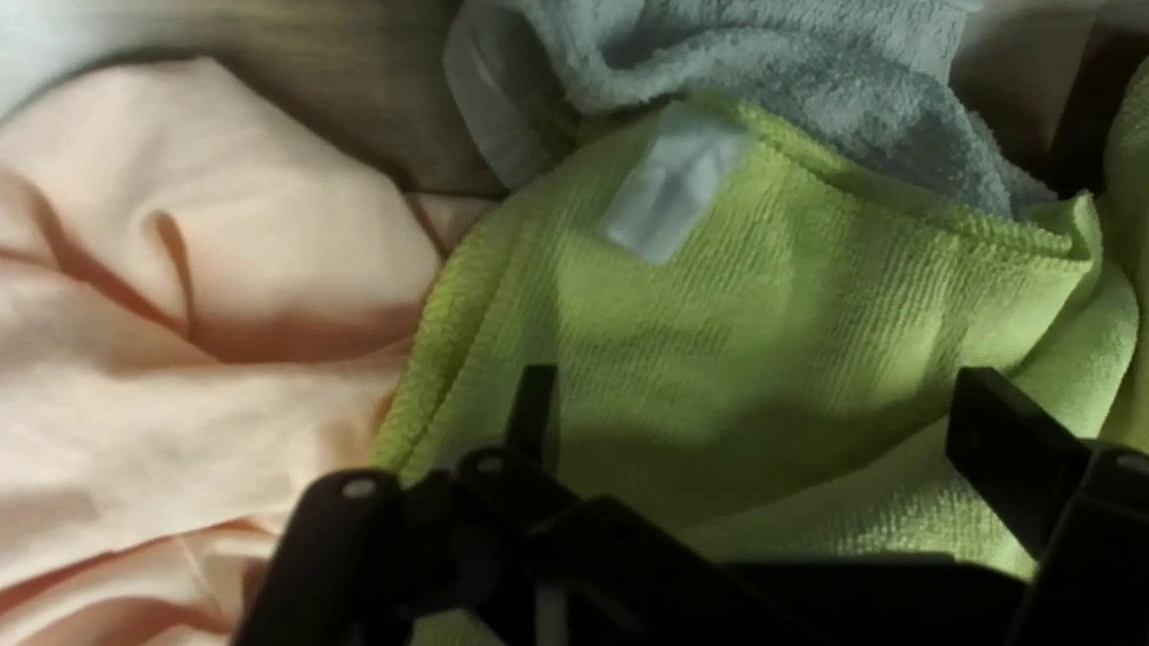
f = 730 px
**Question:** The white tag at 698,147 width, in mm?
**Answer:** Around 17mm, I'd say.

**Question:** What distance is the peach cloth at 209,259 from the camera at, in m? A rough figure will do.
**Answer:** Its depth is about 0.15m.

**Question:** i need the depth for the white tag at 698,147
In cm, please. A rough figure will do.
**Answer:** I'd estimate 16cm.

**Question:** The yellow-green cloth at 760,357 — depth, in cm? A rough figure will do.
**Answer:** It's 17cm away.

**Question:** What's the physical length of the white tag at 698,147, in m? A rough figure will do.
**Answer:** Looks like 0.03m.

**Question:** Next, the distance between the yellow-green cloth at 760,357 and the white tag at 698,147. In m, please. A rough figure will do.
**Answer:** They're about 0.05m apart.

